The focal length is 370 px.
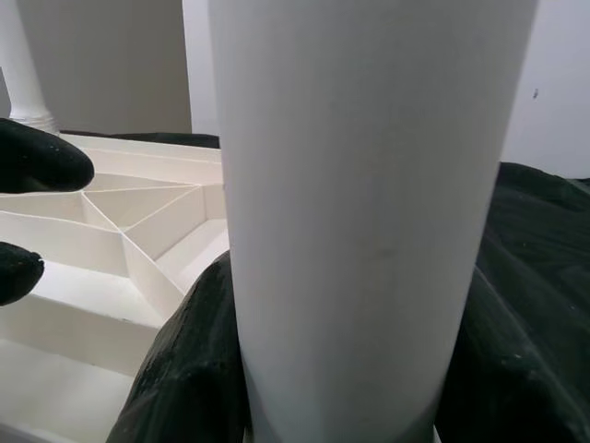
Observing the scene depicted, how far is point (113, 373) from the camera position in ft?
0.693

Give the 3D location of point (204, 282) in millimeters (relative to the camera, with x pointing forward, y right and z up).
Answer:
(70, -17, -12)

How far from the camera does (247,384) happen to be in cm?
6.2

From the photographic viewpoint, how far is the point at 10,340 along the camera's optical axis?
226 mm

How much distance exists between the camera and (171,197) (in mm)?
357

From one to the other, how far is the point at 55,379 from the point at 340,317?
220mm

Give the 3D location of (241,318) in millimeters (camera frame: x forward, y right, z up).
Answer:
(61, -9, -17)

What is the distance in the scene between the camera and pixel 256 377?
0.060 metres

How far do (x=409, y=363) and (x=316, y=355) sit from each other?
0.014 m

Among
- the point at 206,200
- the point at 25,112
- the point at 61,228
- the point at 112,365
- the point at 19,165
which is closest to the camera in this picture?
the point at 19,165

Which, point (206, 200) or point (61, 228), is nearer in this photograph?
point (61, 228)

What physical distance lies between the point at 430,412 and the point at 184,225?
316 millimetres

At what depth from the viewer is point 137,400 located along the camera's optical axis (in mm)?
56

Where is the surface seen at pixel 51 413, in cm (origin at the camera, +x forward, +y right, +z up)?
(18.7, -12.3, -9.9)

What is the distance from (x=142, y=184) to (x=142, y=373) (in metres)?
0.362

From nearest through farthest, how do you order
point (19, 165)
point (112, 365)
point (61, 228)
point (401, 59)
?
point (401, 59), point (19, 165), point (112, 365), point (61, 228)

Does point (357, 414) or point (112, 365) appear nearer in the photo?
point (357, 414)

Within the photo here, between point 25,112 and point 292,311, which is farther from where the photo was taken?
point 25,112

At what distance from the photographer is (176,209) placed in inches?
13.26

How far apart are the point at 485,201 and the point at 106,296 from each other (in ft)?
0.900

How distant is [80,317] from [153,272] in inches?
2.04

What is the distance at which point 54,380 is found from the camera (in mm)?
205

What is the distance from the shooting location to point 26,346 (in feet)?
0.735
